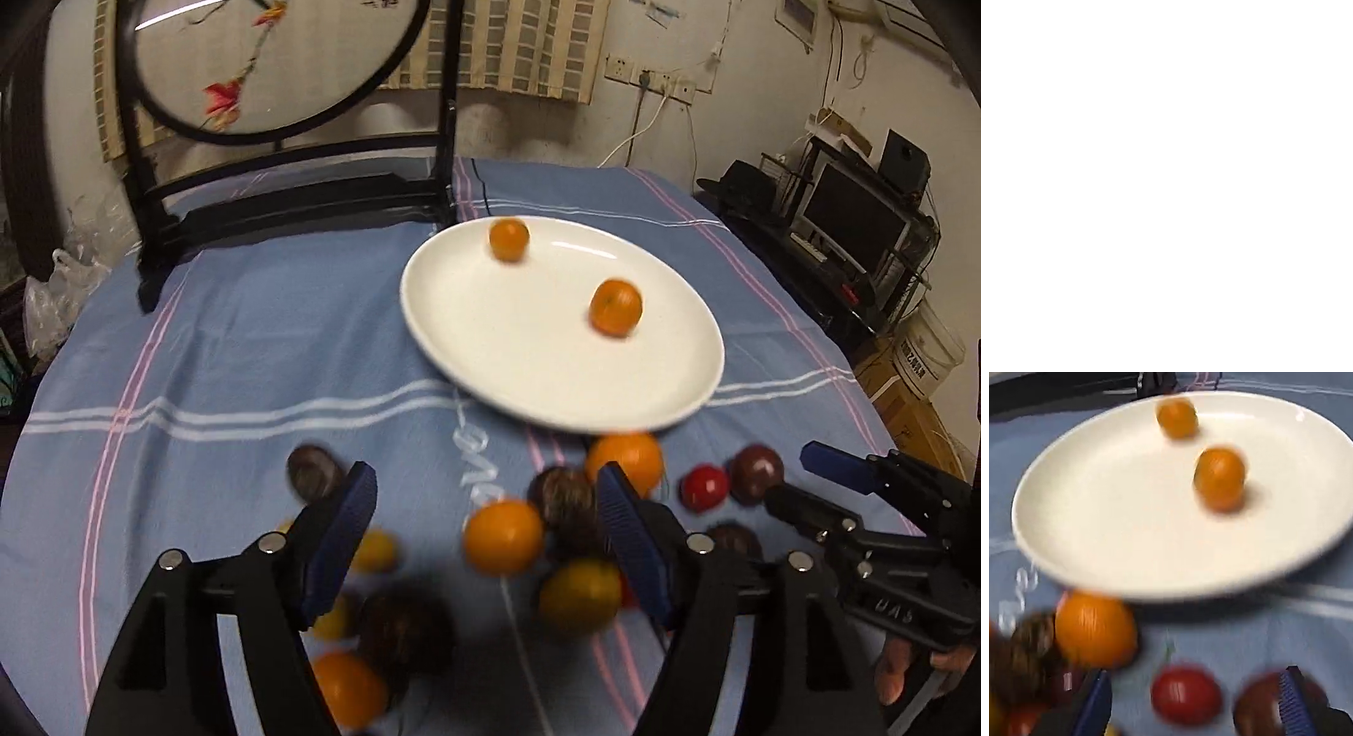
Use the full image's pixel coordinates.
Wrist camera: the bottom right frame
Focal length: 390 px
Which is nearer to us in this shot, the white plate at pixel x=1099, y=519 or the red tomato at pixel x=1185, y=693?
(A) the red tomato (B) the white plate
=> A
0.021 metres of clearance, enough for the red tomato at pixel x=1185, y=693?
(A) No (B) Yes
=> A
